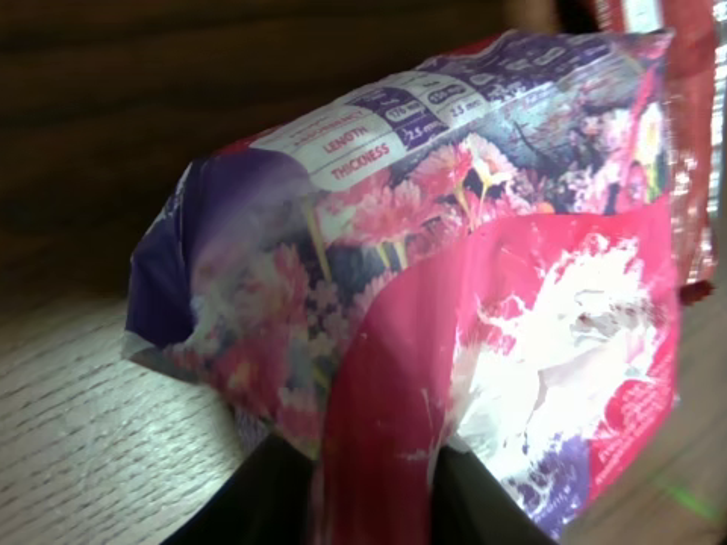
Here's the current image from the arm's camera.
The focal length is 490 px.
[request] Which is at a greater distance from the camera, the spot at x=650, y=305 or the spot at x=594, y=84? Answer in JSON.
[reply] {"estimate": "spot at x=650, y=305"}
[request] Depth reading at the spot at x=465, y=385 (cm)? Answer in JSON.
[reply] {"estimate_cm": 8.2}
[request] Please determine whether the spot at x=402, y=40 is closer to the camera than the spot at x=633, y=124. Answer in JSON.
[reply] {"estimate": false}
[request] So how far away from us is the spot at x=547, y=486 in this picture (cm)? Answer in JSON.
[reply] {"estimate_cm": 10.8}
